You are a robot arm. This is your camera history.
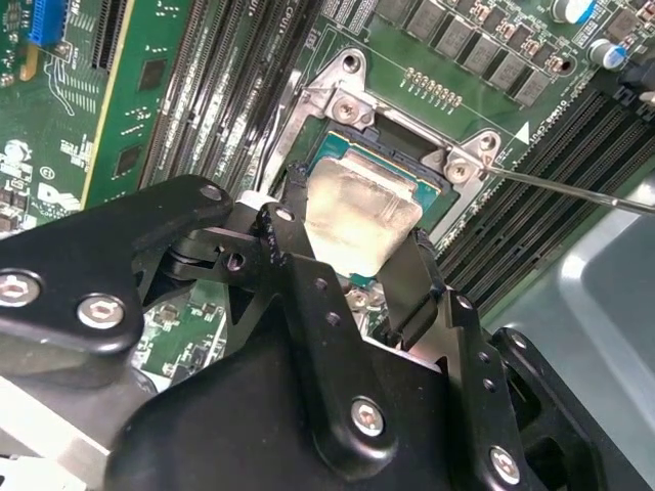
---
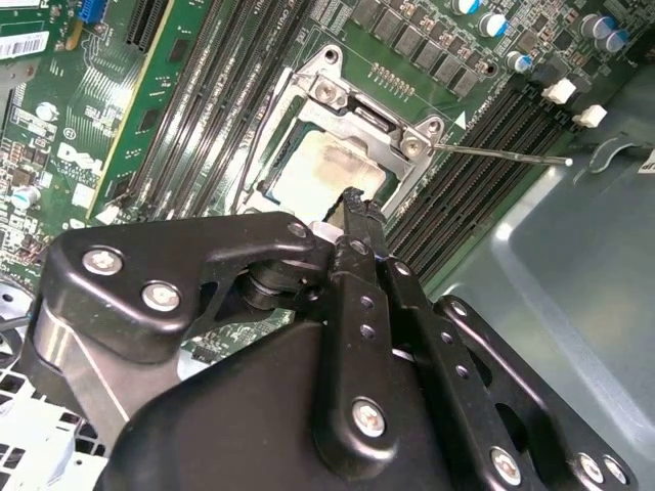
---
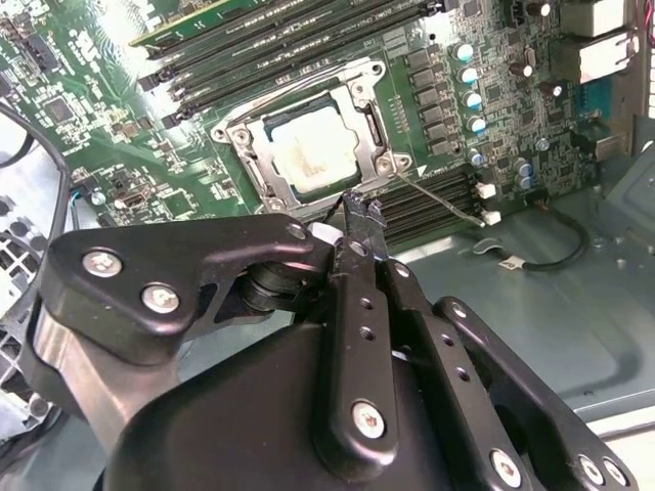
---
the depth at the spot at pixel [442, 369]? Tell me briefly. Close to 8.1 centimeters.
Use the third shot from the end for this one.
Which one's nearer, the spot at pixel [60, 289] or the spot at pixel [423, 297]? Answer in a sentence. The spot at pixel [60, 289] is in front.
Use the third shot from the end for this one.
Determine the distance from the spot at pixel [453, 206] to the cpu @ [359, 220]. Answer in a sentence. I'd say 3.9 centimeters.
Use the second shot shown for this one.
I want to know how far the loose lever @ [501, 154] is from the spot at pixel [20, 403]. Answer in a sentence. My estimate is 30.0 centimeters.
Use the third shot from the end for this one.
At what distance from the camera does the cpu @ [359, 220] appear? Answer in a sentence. It's 14.7 centimeters away.
